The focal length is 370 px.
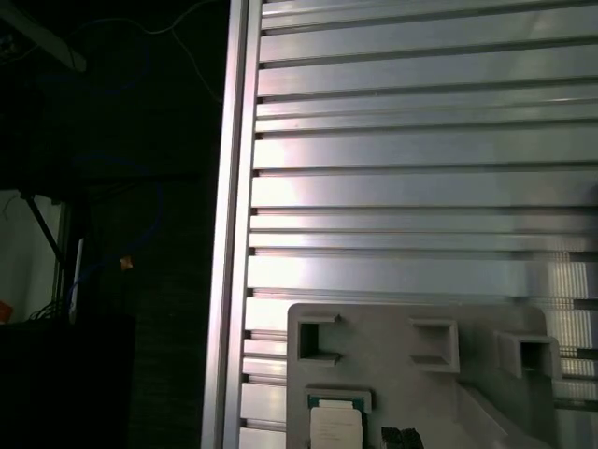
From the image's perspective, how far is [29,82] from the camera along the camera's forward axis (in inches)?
55.07

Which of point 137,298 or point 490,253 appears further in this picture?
point 137,298

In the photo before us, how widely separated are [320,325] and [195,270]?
1.020m

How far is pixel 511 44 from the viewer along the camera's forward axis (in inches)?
13.42

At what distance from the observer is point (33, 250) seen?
1167 mm

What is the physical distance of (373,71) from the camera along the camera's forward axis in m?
0.349

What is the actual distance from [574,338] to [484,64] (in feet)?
0.858

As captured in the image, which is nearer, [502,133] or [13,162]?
[502,133]

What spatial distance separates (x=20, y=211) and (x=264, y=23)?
1195 millimetres

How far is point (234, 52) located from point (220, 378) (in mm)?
317

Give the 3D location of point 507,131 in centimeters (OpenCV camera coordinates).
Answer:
(19.2, -9.1, 33.9)

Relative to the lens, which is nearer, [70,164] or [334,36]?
[334,36]

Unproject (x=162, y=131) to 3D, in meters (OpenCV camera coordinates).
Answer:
(-0.505, -0.362, 1.353)

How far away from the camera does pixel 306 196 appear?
13.64 inches

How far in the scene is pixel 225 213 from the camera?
35.6 centimetres

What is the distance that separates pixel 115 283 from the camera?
1.306m

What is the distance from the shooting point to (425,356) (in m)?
0.330

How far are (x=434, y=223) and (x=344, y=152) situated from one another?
0.350 ft

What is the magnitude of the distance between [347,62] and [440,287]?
22.9 centimetres

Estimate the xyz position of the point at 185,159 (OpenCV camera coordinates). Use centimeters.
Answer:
(-41.3, -25.5, 133.5)

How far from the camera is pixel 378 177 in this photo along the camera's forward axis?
13.52 inches
